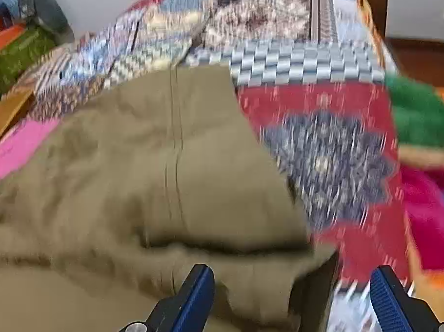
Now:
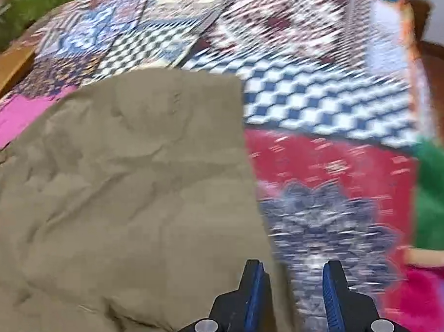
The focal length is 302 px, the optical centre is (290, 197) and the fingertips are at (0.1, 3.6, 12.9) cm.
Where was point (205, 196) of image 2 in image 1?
[212, 143]
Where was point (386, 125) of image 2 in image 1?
[359, 69]
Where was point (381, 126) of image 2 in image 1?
[355, 70]
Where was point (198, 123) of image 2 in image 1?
[197, 96]
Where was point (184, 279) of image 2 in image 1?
[201, 207]
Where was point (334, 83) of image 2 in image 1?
[312, 50]
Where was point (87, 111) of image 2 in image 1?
[96, 115]
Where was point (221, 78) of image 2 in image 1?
[218, 64]
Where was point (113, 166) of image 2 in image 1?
[125, 143]
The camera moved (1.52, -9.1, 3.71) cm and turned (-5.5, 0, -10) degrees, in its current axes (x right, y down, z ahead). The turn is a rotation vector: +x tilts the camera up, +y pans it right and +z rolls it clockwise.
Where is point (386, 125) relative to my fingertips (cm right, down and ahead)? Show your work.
Same point in image 1: (359, 69)
Lens distortion: too large to triangulate
Estimated depth ≈ 25.6 cm
Right of the camera ≈ 8.6 cm
Down from the camera ≈ -6.5 cm
From the fingertips = (right, down, depth) − fingertips = (8.6, -6.5, 25.6) − (0.1, 3.6, 12.9) = (8.5, -10.1, 12.7) cm
Would the fingertips close on that exact spot? no
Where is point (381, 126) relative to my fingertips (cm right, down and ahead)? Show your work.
Same point in image 1: (355, 70)
Lens distortion: too large to triangulate
Estimated depth ≈ 25.5 cm
Right of the camera ≈ 8.1 cm
Down from the camera ≈ -6.3 cm
From the fingertips = (right, down, depth) − fingertips = (8.1, -6.3, 25.5) − (0.1, 3.6, 12.9) = (8.0, -9.9, 12.6) cm
Would the fingertips close on that exact spot? no
